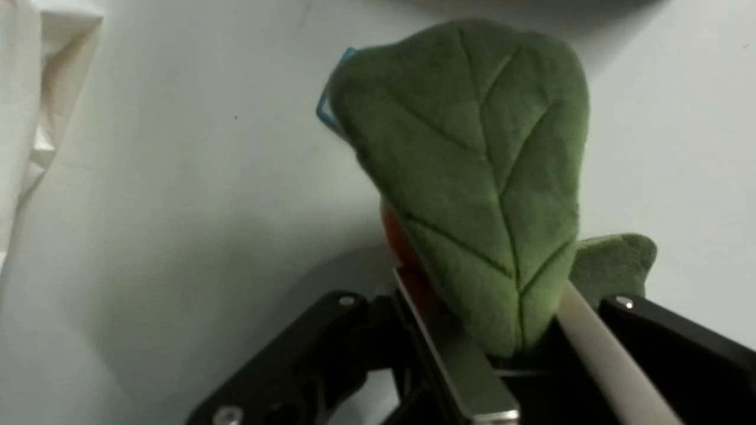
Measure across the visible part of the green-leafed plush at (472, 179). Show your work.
True size ≈ 4.8 cm
Endpoints: (400, 223), (589, 109)
Size in the image = sqrt((589 - 400)^2 + (223 - 109)^2) = 221 px
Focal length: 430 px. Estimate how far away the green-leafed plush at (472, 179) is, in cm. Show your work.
Distance = focal length * true size / size in the image = 430 * 4.8 / 221 = 9.3 cm
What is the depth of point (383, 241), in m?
0.207
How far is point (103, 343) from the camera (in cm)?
23.5
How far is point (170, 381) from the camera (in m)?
0.233
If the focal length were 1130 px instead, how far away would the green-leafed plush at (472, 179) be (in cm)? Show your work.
Distance = focal length * true size / size in the image = 1130 * 4.8 / 221 = 24.5 cm
